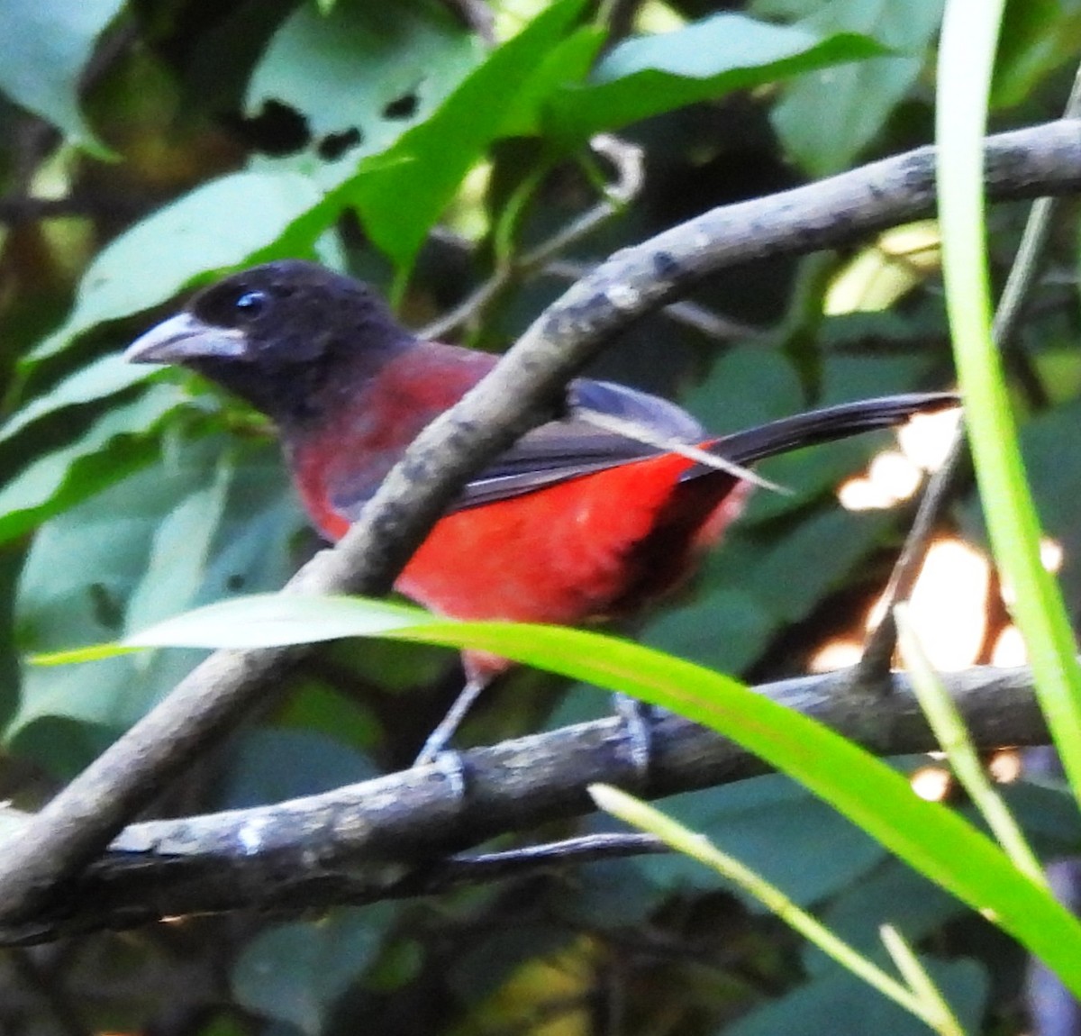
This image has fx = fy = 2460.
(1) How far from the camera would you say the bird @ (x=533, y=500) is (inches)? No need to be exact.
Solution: 21 inches.
